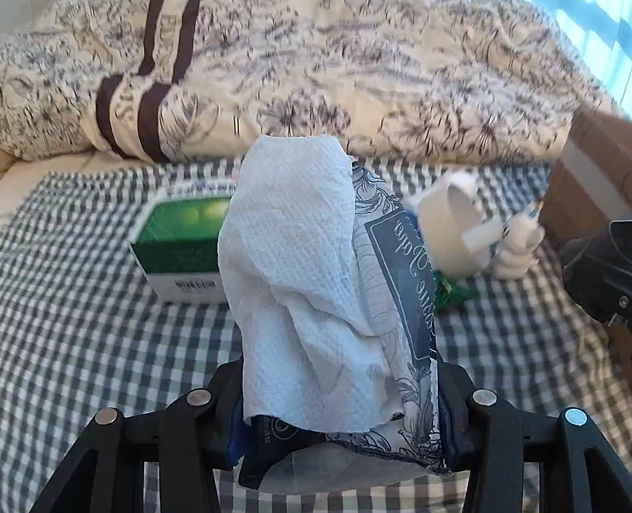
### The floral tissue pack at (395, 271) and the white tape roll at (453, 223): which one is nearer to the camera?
floral tissue pack

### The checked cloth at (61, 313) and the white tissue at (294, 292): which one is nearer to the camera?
white tissue

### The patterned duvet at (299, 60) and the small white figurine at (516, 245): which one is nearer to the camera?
small white figurine

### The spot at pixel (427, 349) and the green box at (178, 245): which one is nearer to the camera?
spot at pixel (427, 349)

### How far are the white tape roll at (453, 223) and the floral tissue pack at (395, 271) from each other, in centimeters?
16.6

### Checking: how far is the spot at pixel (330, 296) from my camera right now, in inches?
3.3

